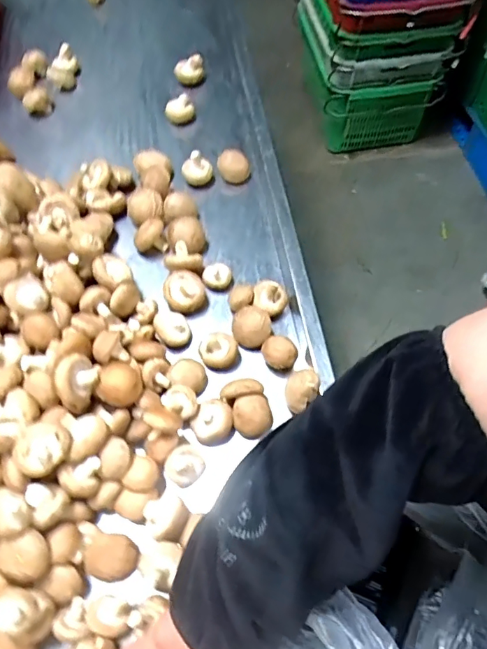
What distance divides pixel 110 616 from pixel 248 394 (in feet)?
0.875

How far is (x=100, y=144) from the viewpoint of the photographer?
2.759ft

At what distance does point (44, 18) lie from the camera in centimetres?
108.7

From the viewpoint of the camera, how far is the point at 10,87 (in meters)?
0.907

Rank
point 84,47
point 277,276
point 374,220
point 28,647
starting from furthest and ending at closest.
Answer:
point 374,220 > point 84,47 > point 277,276 > point 28,647

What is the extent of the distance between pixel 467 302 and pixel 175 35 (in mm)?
1193

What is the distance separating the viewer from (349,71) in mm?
1570

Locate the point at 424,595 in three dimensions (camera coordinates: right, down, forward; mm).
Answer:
(164, 246, 415)

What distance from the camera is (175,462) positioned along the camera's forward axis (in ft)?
1.697

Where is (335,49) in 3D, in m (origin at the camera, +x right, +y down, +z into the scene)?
(0.287, -0.855, 1.539)

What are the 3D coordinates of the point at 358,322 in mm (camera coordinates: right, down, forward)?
(408, -6, 1689)

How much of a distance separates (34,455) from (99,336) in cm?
14.9

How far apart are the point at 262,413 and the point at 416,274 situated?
1.207 m

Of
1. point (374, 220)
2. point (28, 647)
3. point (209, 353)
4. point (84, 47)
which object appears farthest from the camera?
point (374, 220)

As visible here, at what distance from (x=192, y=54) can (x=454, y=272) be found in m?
1.071

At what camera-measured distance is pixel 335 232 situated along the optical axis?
1.847 m

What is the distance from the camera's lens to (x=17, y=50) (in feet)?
3.361

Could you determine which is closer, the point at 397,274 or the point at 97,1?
the point at 97,1

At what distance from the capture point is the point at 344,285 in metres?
1.651

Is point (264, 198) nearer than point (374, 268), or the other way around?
point (264, 198)

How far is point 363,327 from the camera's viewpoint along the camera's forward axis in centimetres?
169.3

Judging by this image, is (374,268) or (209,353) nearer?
(209,353)

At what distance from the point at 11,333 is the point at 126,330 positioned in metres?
0.135
